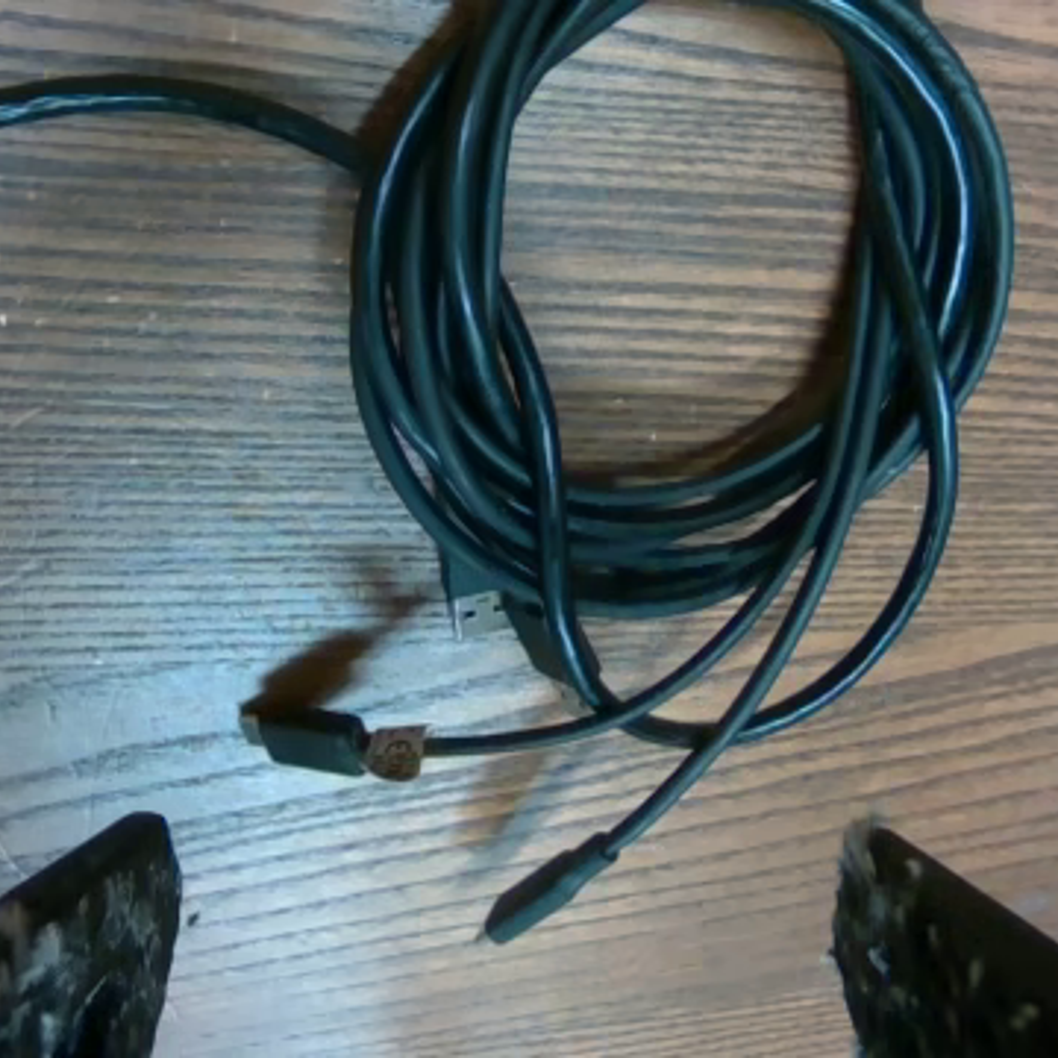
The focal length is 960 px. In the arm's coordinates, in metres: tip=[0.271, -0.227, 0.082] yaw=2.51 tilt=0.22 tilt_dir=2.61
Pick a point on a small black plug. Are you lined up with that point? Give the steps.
Small black plug: at (545, 891)
Where the gripper would land: (404, 509)
Error right in the image ≈ 0.022 m
Error up in the image ≈ -0.074 m
Image right, in the arm's axes = (cos(yaw), sin(yaw)) = (cos(2.51), sin(2.51)) = (-0.807, 0.590)
Image up, in the arm's axes = (-sin(yaw), cos(yaw)) = (-0.590, -0.807)
Move = error right · image right + error up · image up = 0.022 · (-0.807, 0.590) + (-0.074) · (-0.590, -0.807) = (0.026, 0.073) m
Target = tip + move = (0.271, -0.227) + (0.026, 0.073) = (0.297, -0.154) m
Length of the move = √(0.026² + 0.073²) = 0.077 m
Lined up (within 0.02 m)? 0.077 ≥ 0.02, so no
